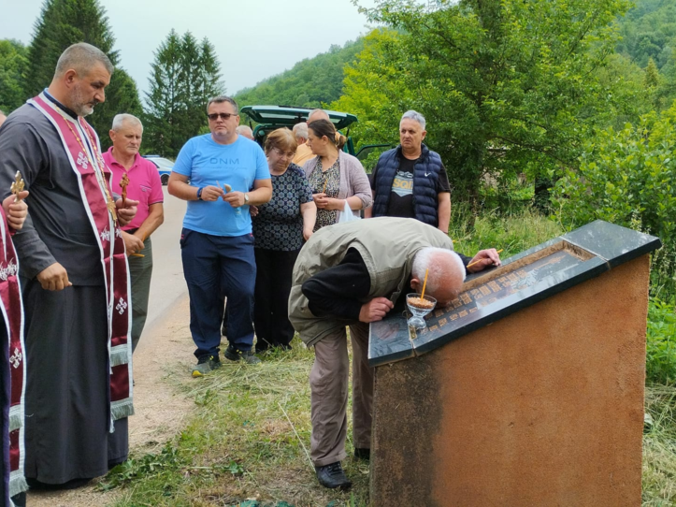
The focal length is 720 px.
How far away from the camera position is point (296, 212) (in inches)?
248

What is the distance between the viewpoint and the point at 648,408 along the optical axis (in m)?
4.71

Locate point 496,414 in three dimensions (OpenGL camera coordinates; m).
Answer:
(0.67, -0.69, -3.08)

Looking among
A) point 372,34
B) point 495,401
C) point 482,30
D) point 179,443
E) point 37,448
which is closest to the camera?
point 495,401

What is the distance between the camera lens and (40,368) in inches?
142

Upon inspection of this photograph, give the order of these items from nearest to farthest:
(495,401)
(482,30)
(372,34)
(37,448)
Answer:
(495,401)
(37,448)
(482,30)
(372,34)

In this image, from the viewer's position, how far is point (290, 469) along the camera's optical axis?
13.4 feet

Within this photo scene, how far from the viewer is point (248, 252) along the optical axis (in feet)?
19.1

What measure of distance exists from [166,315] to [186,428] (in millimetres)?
3797

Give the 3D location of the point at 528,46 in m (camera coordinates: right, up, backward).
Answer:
(3.20, 3.48, -12.22)

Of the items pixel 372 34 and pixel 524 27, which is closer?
pixel 524 27

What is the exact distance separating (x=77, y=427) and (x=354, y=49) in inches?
2490

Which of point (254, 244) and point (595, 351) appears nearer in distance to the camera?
point (595, 351)

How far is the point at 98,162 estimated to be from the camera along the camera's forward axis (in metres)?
3.86

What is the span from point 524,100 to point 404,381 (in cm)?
1002

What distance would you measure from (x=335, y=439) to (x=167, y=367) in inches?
106

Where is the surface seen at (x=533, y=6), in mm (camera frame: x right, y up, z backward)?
(3397, 4311, -12672)

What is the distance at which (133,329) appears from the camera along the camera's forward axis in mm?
5578

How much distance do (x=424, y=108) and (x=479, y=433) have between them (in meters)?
10.1

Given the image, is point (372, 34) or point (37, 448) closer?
point (37, 448)

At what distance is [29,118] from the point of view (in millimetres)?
3560

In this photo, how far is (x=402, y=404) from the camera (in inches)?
119

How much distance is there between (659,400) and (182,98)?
223 ft
